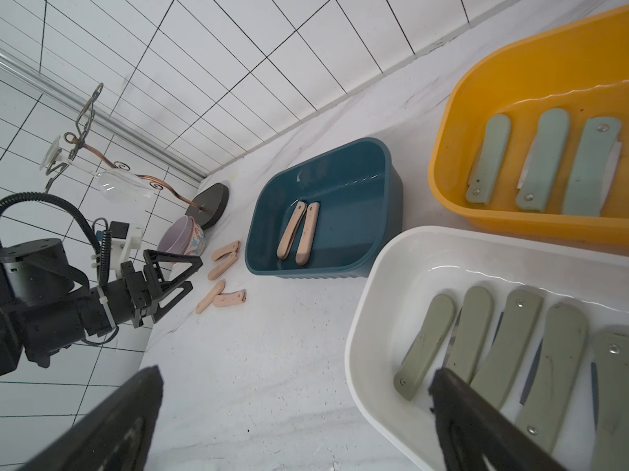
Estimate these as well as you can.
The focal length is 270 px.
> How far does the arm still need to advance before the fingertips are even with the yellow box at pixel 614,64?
Around 20.0 centimetres
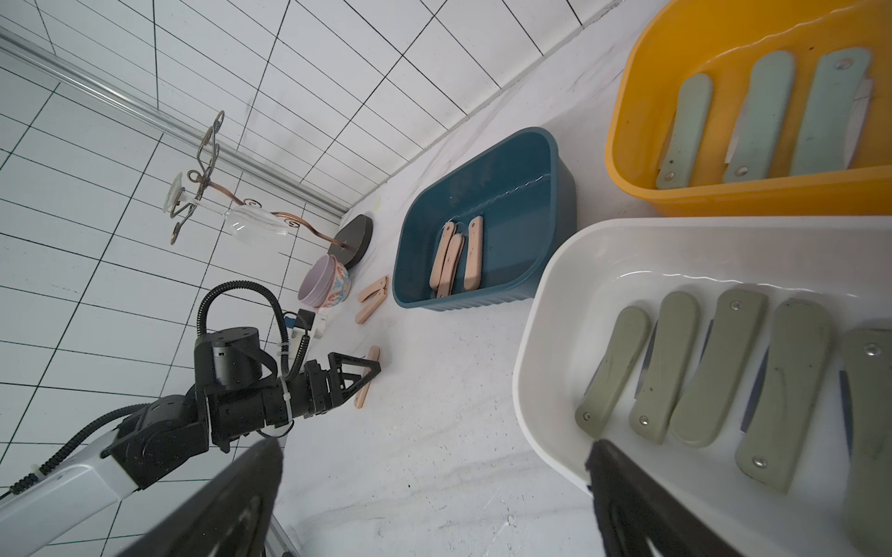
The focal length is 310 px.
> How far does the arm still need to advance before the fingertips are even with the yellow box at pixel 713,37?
Around 23.7 centimetres
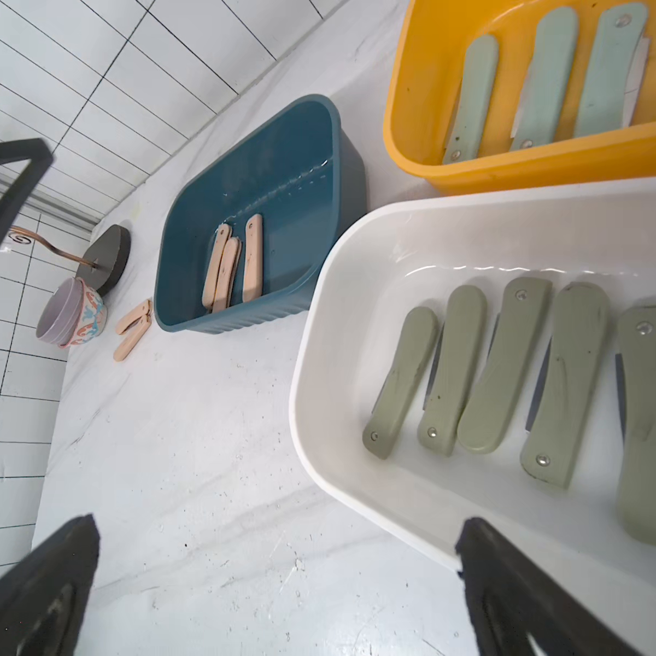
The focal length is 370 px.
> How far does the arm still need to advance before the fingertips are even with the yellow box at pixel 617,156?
Around 11.4 centimetres
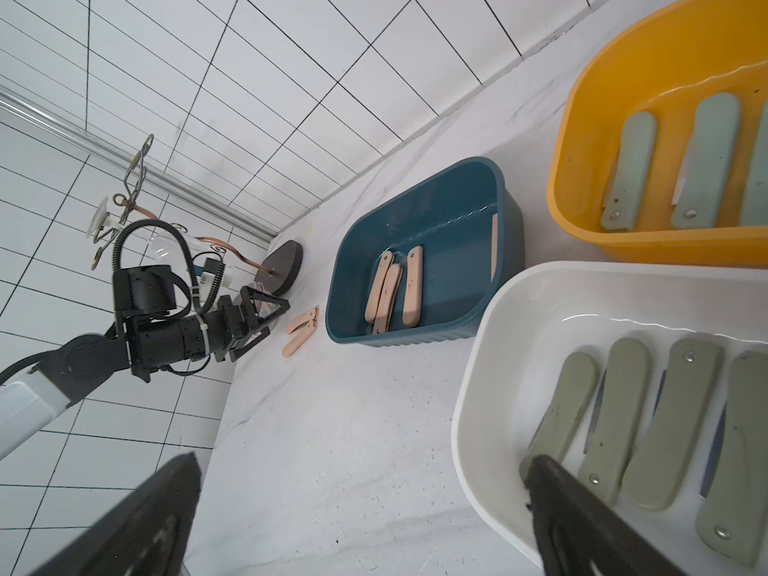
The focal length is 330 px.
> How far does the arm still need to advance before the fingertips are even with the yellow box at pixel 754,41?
Around 20.1 centimetres
